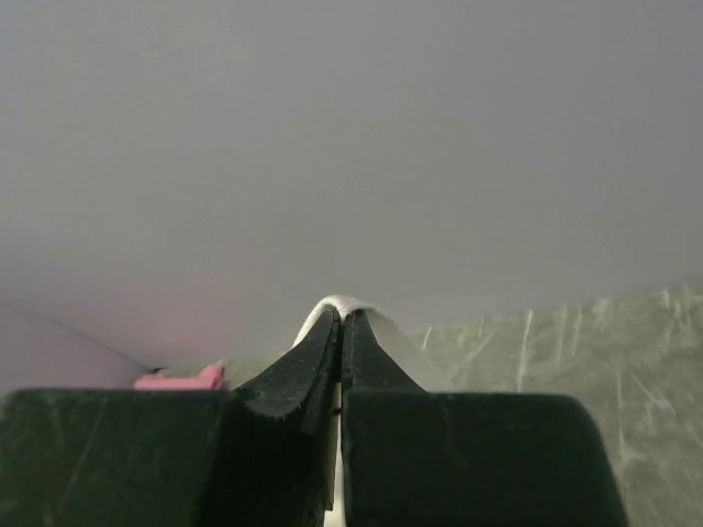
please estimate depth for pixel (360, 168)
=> The camera is 16.8 inches from pixel (360, 168).
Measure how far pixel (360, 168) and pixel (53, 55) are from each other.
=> I'd say 11.2 inches.
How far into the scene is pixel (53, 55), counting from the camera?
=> About 14.4 inches from the camera.
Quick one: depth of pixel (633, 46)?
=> Roughly 12.2 inches from the viewpoint.
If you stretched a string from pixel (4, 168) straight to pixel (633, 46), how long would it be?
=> Around 24.5 inches.
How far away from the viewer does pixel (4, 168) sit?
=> That's 18.9 inches.
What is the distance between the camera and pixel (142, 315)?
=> The camera is 29.4 inches from pixel (142, 315).
